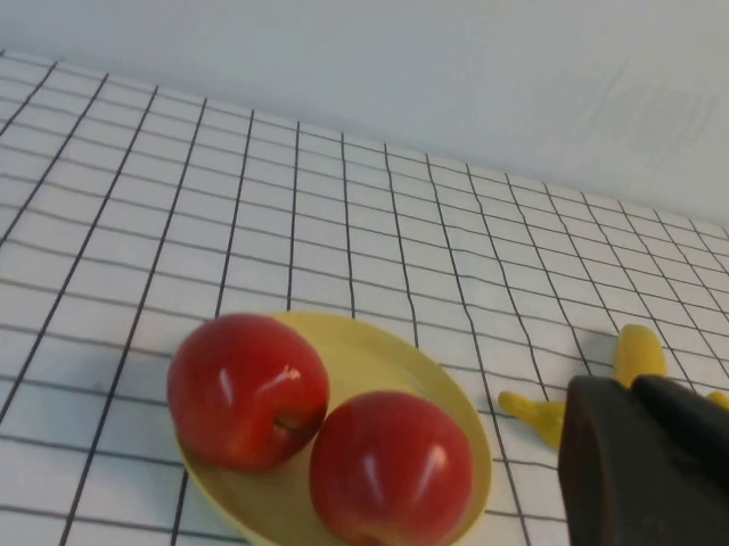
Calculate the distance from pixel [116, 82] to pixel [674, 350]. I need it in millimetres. Roughly 589 millimetres in a straight line.
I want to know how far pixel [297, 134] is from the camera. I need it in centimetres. Roughly 72.6 centimetres.
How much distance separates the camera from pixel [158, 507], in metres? I'd say 0.346 metres.
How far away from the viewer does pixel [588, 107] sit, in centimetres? 75.2 centimetres.
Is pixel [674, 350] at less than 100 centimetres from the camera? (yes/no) Yes.
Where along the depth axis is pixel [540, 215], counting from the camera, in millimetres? Maybe 724 millimetres.
